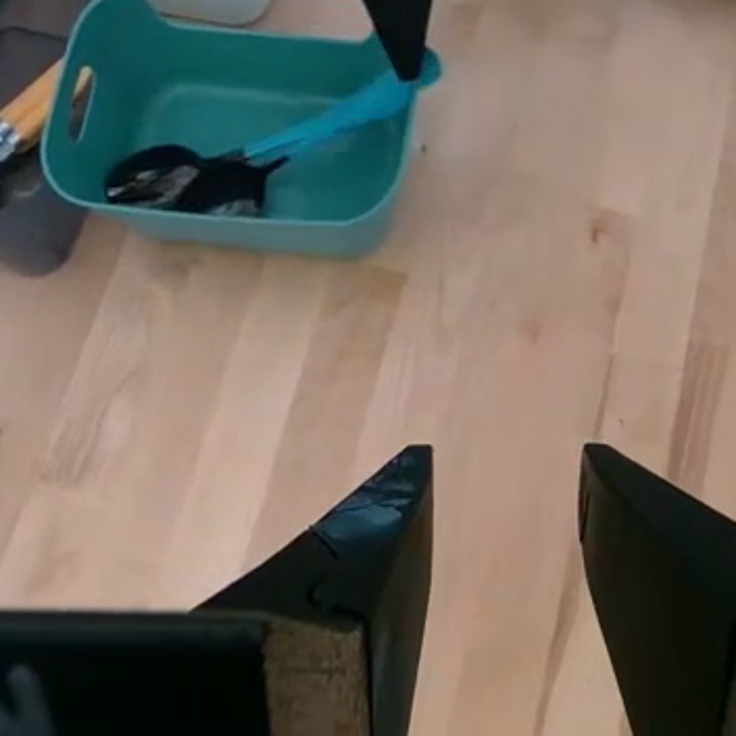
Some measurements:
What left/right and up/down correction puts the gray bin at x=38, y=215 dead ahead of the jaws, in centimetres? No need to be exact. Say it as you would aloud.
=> left by twenty-six centimetres and up by zero centimetres
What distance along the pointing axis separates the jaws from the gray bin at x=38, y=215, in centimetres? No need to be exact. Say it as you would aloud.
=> thirty-three centimetres
